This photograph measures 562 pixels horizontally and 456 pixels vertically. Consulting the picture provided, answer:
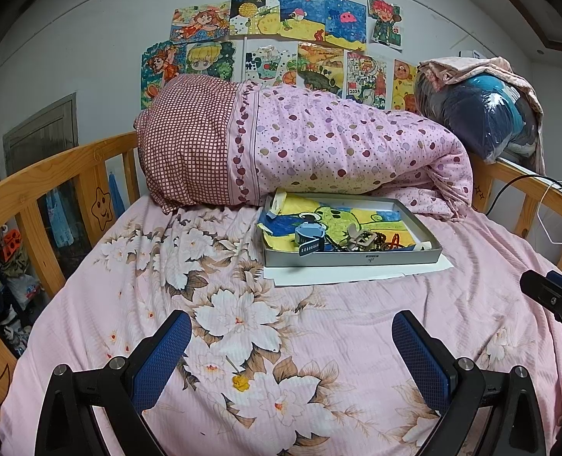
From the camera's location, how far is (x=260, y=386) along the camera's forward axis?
201mm

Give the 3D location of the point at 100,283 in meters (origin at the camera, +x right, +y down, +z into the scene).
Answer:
(-0.284, 0.081, 0.284)

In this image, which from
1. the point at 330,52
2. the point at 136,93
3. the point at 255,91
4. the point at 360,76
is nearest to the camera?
the point at 255,91

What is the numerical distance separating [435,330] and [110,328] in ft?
1.458

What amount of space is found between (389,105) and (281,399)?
4.923ft

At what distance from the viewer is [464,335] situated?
0.777 ft

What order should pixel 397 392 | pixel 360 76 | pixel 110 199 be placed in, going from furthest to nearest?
1. pixel 360 76
2. pixel 110 199
3. pixel 397 392

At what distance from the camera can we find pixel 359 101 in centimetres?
115.9

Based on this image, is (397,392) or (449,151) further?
(449,151)

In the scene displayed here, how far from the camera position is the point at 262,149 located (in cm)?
51.1

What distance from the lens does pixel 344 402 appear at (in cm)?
18.0

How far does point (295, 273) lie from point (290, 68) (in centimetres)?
111.0

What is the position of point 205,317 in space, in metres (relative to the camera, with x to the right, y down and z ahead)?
(-0.101, 0.115, 0.284)

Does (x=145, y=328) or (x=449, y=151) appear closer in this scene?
(x=145, y=328)

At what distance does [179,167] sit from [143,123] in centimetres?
27.3

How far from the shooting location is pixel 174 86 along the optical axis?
56.9 cm

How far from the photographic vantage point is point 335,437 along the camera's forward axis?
146 millimetres

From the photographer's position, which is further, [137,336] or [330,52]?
[330,52]

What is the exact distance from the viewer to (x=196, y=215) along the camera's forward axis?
0.570m

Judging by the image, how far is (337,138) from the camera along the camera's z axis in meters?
0.519

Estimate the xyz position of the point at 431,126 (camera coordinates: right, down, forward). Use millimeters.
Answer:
(402, -286, 508)

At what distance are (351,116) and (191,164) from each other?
16.56 inches

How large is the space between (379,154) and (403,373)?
0.457 meters
